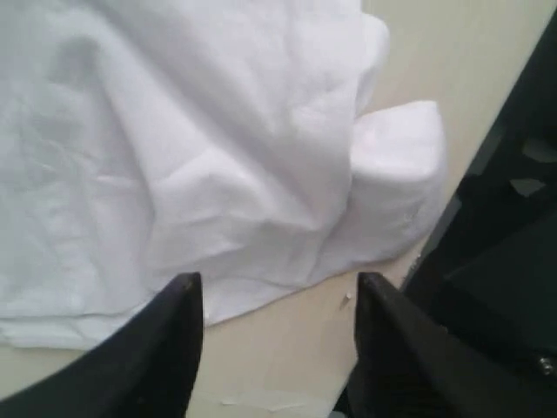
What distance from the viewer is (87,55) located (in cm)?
19.9

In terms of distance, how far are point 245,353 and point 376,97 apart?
0.590ft

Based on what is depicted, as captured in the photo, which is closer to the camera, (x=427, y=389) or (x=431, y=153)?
(x=427, y=389)

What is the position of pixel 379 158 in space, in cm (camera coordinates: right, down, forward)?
(5.1, -1.5, 21.1)

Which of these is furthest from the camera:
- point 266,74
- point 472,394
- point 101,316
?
point 101,316

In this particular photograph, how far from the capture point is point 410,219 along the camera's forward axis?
0.781 feet

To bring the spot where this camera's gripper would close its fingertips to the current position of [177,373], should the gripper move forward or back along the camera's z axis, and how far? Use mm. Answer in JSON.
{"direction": "back", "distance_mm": 26}

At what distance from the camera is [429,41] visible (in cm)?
20.0

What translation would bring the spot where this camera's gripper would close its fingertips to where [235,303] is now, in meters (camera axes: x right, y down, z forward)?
(-0.027, 0.037, 0.139)

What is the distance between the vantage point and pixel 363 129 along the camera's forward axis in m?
0.212

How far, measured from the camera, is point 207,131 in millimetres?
207

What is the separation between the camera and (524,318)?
0.238 m

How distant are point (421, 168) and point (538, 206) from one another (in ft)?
0.244

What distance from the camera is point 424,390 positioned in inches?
2.82

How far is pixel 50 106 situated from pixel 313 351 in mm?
209

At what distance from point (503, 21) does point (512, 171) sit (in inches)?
3.05

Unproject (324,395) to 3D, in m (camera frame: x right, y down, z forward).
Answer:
(0.032, 0.142, 0.297)

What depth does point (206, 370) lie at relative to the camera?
0.285m

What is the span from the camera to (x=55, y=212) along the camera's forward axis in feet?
0.760

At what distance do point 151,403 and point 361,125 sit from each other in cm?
16.5

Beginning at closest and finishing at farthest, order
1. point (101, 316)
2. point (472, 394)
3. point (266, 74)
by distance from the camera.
point (472, 394) → point (266, 74) → point (101, 316)

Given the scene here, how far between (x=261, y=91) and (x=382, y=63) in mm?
58

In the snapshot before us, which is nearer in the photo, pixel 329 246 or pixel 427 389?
pixel 427 389

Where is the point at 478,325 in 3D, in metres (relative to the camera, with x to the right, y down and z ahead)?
(0.113, 0.076, 0.243)

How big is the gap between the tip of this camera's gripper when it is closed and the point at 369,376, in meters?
0.029

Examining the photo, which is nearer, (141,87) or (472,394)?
(472,394)

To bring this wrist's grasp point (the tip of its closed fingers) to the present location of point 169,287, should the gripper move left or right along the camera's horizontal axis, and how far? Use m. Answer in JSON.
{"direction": "left", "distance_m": 0.028}
